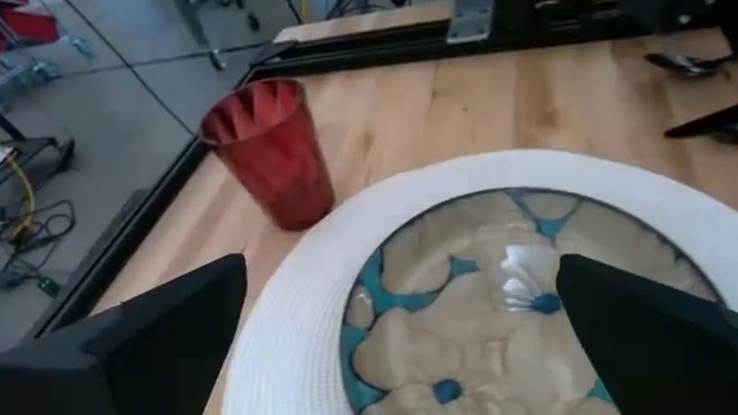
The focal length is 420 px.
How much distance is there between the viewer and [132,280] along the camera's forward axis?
0.40m

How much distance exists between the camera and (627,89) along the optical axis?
405 millimetres

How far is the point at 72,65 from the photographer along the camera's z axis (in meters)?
3.82

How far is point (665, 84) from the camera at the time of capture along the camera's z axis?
395mm

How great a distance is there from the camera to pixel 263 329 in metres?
0.32

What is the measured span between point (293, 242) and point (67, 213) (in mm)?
2271

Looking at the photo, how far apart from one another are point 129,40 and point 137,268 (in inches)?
165.36

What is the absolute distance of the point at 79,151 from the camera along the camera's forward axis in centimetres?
256.8

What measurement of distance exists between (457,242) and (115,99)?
11.136ft

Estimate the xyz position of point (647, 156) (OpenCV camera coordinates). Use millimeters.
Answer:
(229, -42, 342)

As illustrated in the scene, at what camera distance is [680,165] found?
1.069 ft

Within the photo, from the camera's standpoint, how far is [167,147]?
2311 mm

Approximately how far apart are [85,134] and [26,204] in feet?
2.09

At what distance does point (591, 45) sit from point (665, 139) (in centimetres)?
17.7

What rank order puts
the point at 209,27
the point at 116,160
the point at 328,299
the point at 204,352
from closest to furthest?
the point at 204,352 → the point at 328,299 → the point at 116,160 → the point at 209,27

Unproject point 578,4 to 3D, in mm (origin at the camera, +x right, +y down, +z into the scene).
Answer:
(253, -245, 498)

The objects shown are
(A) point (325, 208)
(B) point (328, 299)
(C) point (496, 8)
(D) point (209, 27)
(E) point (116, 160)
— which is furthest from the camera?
(D) point (209, 27)

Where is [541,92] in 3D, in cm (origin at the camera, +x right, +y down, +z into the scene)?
(18.1, -12.2, 43.8)

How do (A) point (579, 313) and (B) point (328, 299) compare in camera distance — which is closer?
(A) point (579, 313)

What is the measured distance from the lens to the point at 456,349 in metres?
0.27

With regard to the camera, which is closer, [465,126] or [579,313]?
[579,313]

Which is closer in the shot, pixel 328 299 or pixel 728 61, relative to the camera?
pixel 328 299

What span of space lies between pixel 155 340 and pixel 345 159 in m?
0.38
